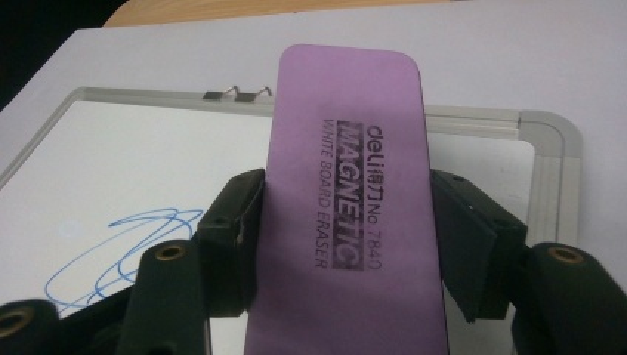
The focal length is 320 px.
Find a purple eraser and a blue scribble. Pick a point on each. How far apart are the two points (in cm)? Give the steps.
Purple eraser: pixel (349, 299), depth ≈ 7.4 cm
Blue scribble: pixel (151, 225), depth ≈ 21.4 cm
Gap in the image plane ≈ 11.7 cm
Depth gap = 21.4 − 7.4 = 14.0 cm
Distance = √(gap in the image plane² + depth gap²) = √(11.7² + 14.0²) = 18.2 cm
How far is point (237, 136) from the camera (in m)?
0.227
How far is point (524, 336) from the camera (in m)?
0.062
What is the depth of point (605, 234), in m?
0.135
